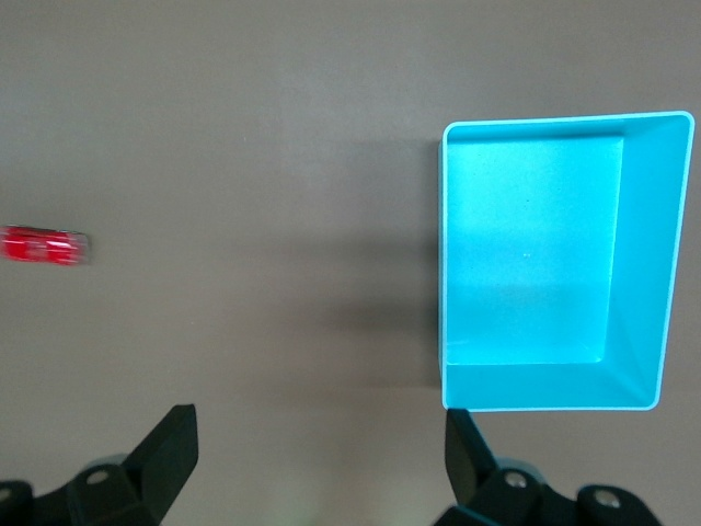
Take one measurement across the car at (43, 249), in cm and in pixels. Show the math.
Physical size: about 4.3 cm
Edges: (42, 261), (45, 229)
Apparent size = sqrt((45 - 42)^2 + (261 - 229)^2) = 32 px
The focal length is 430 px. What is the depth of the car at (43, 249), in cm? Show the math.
Distance = focal length * physical size / apparent size = 430 * 4.3 / 32 = 57.8 cm
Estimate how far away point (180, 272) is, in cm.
57.7
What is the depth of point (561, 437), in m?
0.60
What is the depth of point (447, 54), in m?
0.50
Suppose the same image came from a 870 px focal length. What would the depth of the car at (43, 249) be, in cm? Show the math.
Distance = focal length * physical size / apparent size = 870 * 4.3 / 32 = 116.9 cm
